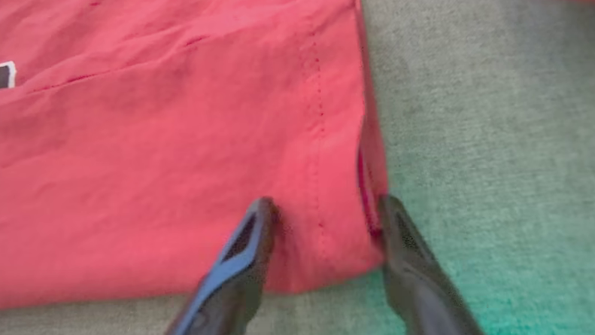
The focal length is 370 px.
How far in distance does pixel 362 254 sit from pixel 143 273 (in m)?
0.065

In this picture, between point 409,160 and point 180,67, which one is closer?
point 409,160

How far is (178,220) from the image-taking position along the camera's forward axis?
0.114 meters

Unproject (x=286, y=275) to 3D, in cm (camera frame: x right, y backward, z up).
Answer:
(-0.3, -10.1, -2.9)

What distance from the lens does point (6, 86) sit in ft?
0.522

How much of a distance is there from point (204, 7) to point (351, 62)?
7.4 cm

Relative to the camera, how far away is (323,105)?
11.1cm

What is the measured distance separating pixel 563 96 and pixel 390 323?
7.8 cm

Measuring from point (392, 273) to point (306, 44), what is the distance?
0.075 metres

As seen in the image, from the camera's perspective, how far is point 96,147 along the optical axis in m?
0.132

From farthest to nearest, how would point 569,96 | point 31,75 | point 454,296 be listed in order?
point 31,75, point 569,96, point 454,296

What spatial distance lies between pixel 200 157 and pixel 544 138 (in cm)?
10.0

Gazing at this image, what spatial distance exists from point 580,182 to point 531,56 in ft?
0.132

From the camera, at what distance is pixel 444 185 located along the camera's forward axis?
0.324 ft

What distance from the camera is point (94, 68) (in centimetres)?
14.1

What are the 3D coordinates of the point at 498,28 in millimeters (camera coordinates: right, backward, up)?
(63, -113, 44)

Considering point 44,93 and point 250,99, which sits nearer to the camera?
point 250,99

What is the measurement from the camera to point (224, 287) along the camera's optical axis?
0.079m

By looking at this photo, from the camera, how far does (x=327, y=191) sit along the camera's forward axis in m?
0.100

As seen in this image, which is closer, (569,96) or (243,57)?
(569,96)

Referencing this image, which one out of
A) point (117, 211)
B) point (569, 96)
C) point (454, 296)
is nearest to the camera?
point (454, 296)

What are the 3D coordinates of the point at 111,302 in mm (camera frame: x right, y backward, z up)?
(-57, -116, -42)

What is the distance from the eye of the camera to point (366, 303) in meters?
0.094
